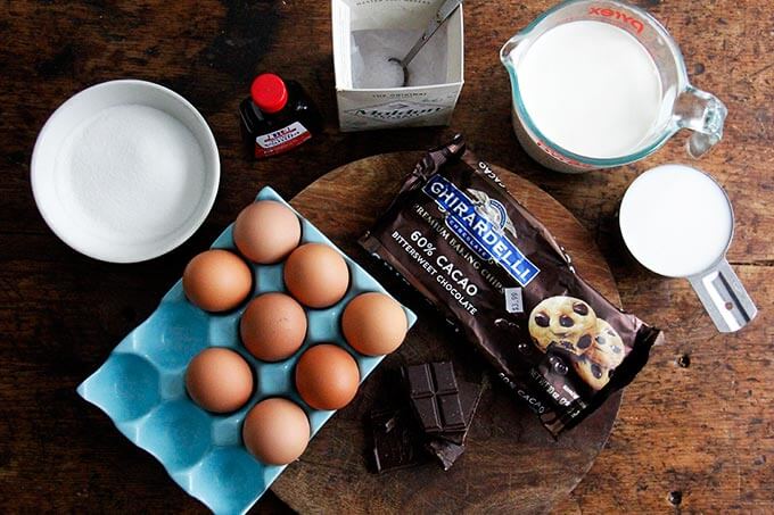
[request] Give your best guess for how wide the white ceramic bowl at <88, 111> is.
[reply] ~12.4 cm.
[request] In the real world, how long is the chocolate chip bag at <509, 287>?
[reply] ~20.0 cm.
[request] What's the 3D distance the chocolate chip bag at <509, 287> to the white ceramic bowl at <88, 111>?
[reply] ~31.0 cm.
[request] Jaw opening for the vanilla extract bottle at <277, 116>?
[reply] ~5.0 cm.
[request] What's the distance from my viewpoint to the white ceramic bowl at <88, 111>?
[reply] ~74.3 cm.
